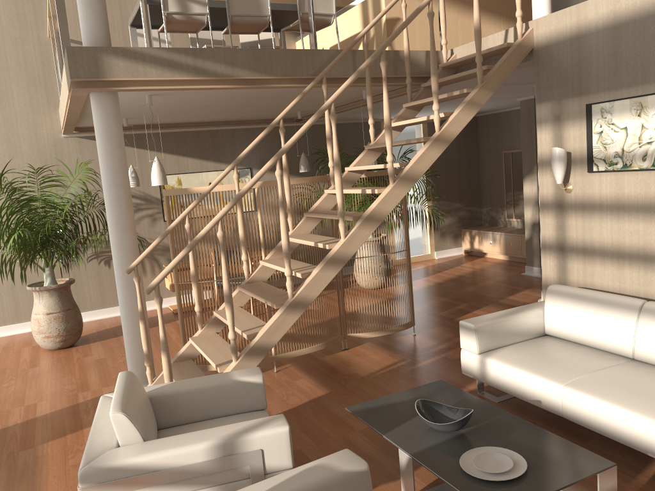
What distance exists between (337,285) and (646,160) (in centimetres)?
268

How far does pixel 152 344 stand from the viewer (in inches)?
238

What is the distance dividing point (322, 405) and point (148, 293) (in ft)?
5.12

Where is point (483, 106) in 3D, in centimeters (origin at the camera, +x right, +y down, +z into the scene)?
(230, -204, 833)

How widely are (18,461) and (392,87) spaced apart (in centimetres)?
464

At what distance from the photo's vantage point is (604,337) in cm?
361

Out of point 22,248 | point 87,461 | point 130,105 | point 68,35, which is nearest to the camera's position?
point 87,461

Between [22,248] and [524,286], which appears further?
[524,286]

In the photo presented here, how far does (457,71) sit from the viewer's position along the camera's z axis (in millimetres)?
5261

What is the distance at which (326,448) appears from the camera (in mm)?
3488

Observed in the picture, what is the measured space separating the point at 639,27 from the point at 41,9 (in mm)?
6541

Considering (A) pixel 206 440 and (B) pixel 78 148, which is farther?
(B) pixel 78 148

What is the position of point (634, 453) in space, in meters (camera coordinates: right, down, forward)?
(1.70, 1.15, 3.13)

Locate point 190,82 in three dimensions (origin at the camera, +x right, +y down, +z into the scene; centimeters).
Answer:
(-106, -127, 440)

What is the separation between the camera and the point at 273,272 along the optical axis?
4630 millimetres

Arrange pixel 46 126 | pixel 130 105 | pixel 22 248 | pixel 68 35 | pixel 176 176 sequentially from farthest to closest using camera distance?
1. pixel 176 176
2. pixel 46 126
3. pixel 22 248
4. pixel 130 105
5. pixel 68 35

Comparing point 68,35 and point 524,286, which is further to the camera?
point 524,286

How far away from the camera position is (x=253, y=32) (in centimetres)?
583

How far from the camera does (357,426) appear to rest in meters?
3.75

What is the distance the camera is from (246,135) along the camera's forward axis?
814 cm

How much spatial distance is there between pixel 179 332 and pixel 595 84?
4843mm

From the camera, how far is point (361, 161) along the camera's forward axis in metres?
4.90

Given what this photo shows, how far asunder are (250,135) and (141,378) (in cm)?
454
